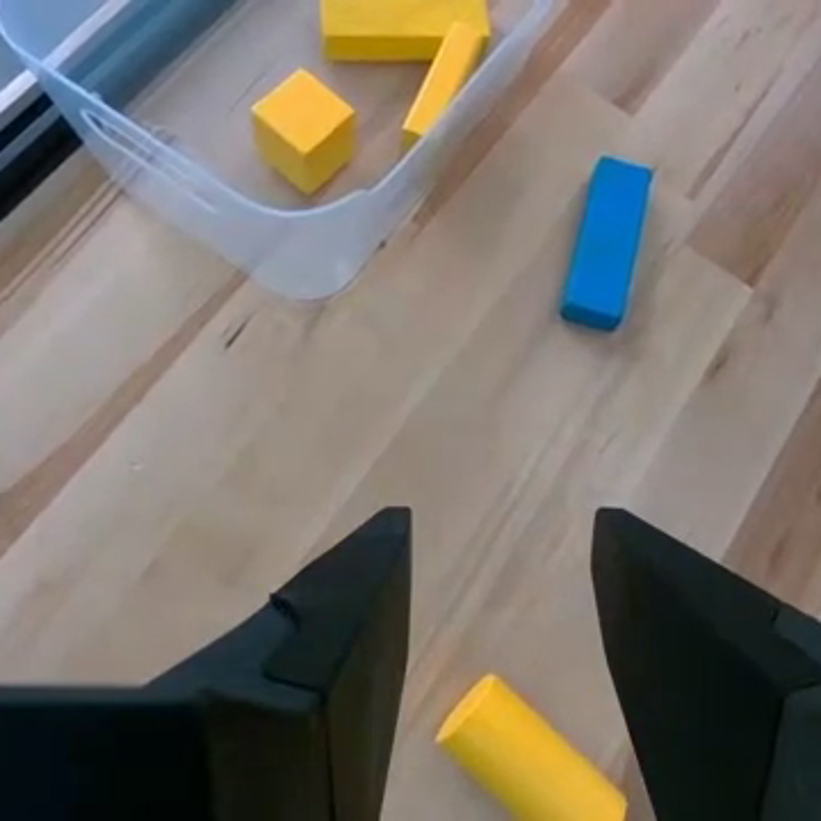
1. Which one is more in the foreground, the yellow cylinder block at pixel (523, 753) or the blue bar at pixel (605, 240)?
the yellow cylinder block
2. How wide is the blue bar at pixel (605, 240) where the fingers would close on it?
about 2.8 cm
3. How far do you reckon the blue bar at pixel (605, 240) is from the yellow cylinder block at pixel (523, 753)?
about 20.1 cm
